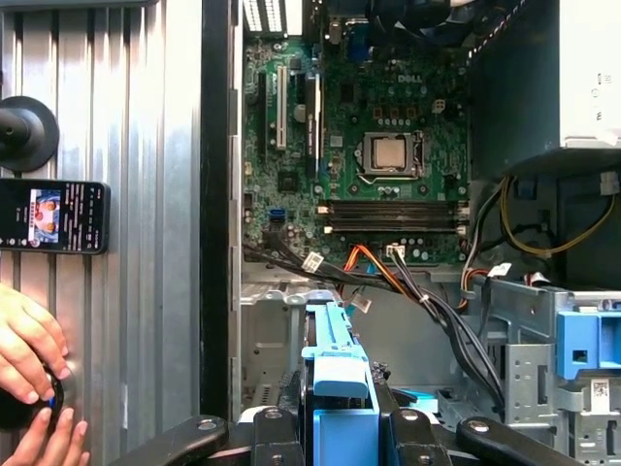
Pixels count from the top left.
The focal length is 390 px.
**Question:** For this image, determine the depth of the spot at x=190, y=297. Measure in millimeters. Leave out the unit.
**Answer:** 425

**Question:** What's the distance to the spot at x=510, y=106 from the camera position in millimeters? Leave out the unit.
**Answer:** 345

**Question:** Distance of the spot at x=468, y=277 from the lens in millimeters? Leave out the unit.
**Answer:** 396

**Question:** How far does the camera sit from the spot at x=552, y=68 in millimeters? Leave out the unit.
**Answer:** 285

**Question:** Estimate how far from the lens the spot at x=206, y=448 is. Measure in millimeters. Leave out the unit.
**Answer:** 97

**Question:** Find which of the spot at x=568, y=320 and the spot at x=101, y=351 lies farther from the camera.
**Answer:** spot at x=101, y=351

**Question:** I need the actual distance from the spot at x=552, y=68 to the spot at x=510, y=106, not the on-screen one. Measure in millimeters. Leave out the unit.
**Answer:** 61

